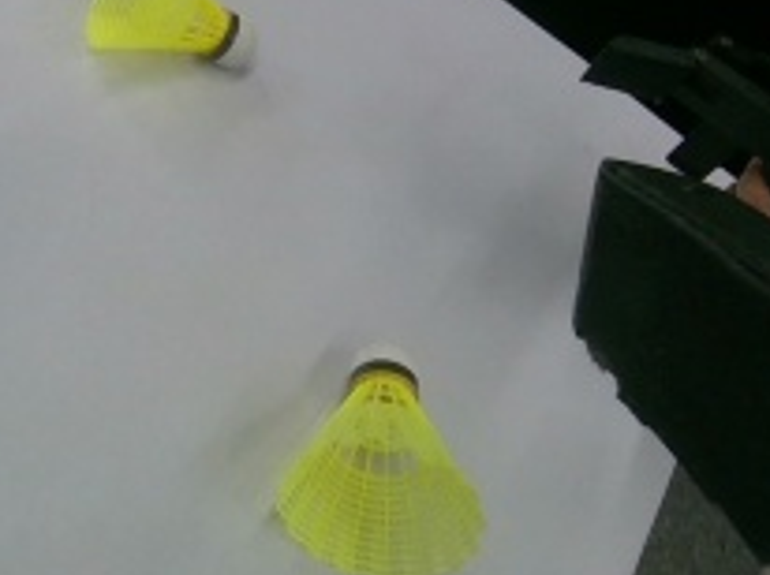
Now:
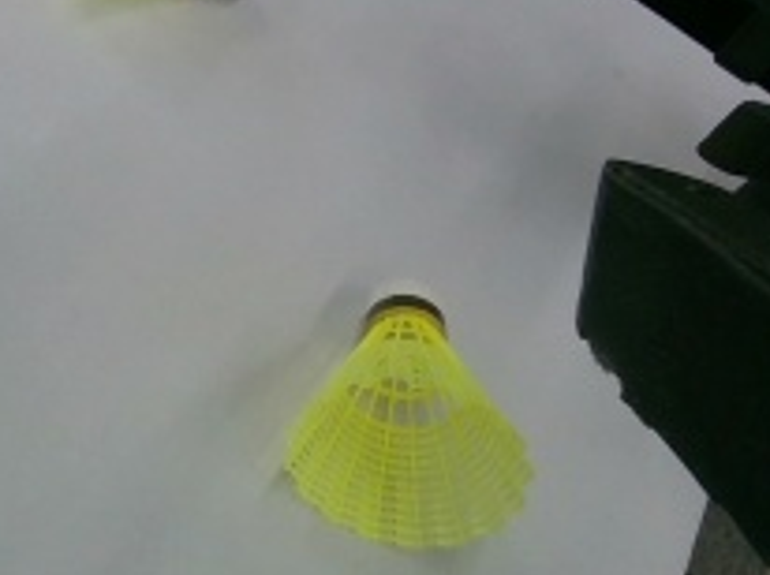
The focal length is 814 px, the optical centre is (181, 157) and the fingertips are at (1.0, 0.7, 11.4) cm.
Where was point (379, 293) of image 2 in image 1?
[362, 356]
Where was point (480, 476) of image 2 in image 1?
[441, 522]
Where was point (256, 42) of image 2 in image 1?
[262, 119]
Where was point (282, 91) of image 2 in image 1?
[284, 165]
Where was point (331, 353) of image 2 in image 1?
[319, 407]
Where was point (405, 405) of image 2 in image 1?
[381, 456]
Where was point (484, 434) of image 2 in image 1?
[446, 488]
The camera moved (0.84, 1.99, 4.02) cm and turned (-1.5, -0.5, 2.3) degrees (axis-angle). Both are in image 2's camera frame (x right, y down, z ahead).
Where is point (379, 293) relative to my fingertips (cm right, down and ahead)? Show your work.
In image 1: (362, 356)
Lens distortion: small
With the camera's turn undone = (362, 356) rotated by (1.5, 0.5, -2.3) degrees = (376, 326)
Shift in y = 326 - 293 = 33 px
Pixels from centre = 326 - 157 = 169 px
Depth = (focal length * move down - pixels from centre * move ahead) / shift = (814 * 1.99 - 169 * 4.02) / 33 = (1619.86 - 679.38) / 33 = 940.48 / 33 = 28.5 cm
Right of the camera = (x - centre x) * depth / focal length = (379 - 181) * 28.5 / 814 = 6.9 cm
Down from the camera = (y - centre y) * depth / focal length = (293 - 157) * 28.5 / 814 = 4.8 cm
From the fingertips = (right, down, depth) - fingertips = (6.9, 4.8, 28.5) - (1.0, 0.7, 11.4) = (5.9, 4.1, 17.1) cm
If I closed now, would that point be between the fingertips? no
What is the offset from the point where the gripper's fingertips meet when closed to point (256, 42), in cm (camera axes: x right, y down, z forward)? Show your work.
In image 1: (262, 119)
Lens distortion: small
With the camera's turn undone = (262, 119) rotated by (1.5, 0.5, -2.3) degrees = (267, 94)
Shift in y = 94 - 42 = 52 px
Pixels from centre = 94 - 157 = -63 px
Depth = (focal length * move down - pixels from centre * move ahead) / shift = (814 * 1.99 - (-63) * 4.02) / 52 = (1619.86 - (-253.26)) / 52 = 1873.12 / 52 = 36.0 cm
Right of the camera = (x - centre x) * depth / focal length = (256 - 181) * 36.0 / 814 = 3.3 cm
Down from the camera = (y - centre y) * depth / focal length = (42 - 157) * 36.0 / 814 = -5.1 cm
From the fingertips = (right, down, depth) - fingertips = (3.3, -5.1, 36.0) - (1.0, 0.7, 11.4) = (2.3, -5.8, 24.6) cm
If I closed now, would that point be between the fingertips? no
